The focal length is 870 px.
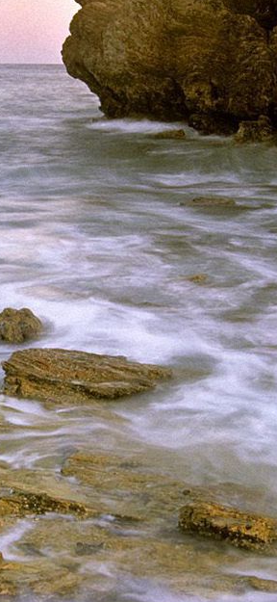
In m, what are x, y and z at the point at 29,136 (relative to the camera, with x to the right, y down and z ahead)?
(-3.59, -5.41, 28.17)

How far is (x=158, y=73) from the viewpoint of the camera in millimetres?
23559

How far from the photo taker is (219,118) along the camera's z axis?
22744mm

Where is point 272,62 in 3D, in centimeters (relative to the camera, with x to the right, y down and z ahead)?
(326, -578, 2072)

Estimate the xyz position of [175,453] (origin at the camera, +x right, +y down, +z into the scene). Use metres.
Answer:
(0.22, 0.88, 5.21)

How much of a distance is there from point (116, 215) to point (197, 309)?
610 cm

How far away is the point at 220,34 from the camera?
22.1m

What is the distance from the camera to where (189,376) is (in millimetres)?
6651

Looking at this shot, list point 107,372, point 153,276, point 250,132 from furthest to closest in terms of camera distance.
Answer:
1. point 250,132
2. point 153,276
3. point 107,372

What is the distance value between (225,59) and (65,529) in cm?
1921

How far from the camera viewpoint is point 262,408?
6.06 m

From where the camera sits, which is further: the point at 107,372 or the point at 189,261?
the point at 189,261

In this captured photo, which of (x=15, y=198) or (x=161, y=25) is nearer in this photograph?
(x=15, y=198)

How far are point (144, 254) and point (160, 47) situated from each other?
13.2 m

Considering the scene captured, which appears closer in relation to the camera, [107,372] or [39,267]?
[107,372]

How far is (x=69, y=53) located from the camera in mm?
26602

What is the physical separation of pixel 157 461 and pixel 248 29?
18.6 metres

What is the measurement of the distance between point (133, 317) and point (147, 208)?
22.9 feet

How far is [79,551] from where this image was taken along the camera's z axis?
4.01 metres

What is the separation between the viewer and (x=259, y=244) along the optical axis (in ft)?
38.7

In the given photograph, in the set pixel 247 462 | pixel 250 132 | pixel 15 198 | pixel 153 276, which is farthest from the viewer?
pixel 250 132

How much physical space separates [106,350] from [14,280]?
2705mm

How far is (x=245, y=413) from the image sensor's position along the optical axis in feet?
19.6
